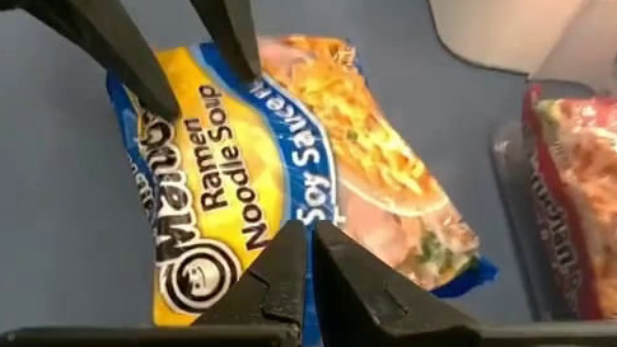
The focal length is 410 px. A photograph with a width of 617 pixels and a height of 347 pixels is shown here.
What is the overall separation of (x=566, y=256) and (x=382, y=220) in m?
0.076

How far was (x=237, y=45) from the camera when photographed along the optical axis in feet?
0.439

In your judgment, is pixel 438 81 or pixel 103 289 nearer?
pixel 103 289

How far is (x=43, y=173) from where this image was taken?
0.491 feet

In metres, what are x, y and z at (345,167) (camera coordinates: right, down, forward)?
(0.012, -0.002, 0.139)

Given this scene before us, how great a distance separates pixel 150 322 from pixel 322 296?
7.0 cm

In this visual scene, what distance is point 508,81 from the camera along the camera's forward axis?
9.77 inches

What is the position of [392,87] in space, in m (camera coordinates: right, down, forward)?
(0.044, -0.046, 0.223)

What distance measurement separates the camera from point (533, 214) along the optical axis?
18.4cm

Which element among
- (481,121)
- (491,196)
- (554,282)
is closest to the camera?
(554,282)

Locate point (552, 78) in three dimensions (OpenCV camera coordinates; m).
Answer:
(0.144, -0.056, 0.254)

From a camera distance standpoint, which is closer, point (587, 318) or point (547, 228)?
point (587, 318)

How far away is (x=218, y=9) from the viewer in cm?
13.5

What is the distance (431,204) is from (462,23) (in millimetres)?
137

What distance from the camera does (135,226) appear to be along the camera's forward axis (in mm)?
147

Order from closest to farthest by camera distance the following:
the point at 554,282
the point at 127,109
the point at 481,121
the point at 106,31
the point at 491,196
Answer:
the point at 106,31 → the point at 127,109 → the point at 554,282 → the point at 491,196 → the point at 481,121

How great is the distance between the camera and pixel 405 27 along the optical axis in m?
0.256

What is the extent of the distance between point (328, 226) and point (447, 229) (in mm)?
55

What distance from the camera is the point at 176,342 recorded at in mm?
34

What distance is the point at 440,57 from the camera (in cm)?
24.7

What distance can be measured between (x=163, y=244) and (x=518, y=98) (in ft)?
0.694

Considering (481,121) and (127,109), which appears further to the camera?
(481,121)
